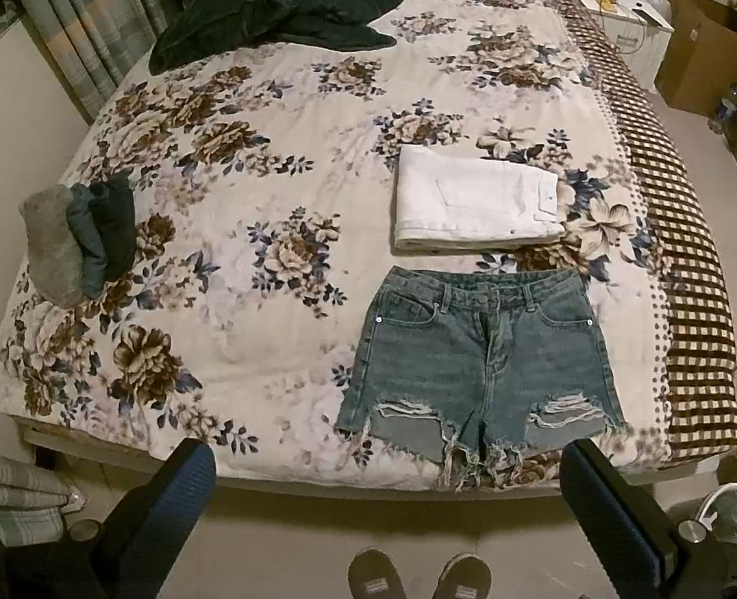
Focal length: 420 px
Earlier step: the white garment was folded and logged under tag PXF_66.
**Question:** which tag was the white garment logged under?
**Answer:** PXF_66

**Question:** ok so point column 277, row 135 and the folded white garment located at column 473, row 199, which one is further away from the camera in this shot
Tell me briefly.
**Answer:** The farther one is point column 277, row 135.

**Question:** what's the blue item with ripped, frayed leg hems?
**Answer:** denim shorts

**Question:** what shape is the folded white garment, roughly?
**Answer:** roughly rectangular

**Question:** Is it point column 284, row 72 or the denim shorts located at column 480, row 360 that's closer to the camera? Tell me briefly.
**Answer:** The nearer one is the denim shorts located at column 480, row 360.

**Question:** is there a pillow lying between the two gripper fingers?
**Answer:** no

